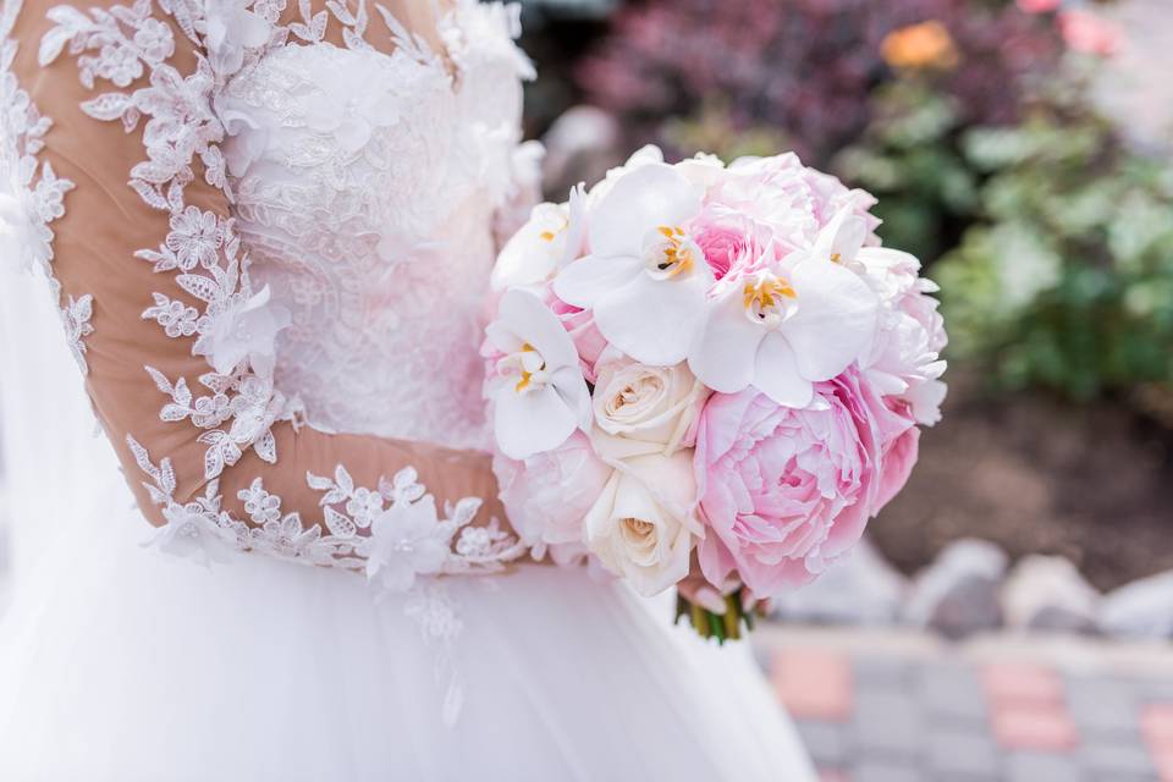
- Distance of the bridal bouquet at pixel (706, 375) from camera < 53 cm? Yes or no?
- no
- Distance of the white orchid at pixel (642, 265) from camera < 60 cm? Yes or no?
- no
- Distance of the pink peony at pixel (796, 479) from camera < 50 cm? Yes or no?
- no
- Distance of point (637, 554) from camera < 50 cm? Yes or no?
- no
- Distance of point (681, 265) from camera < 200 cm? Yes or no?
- yes
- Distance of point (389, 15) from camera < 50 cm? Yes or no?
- no
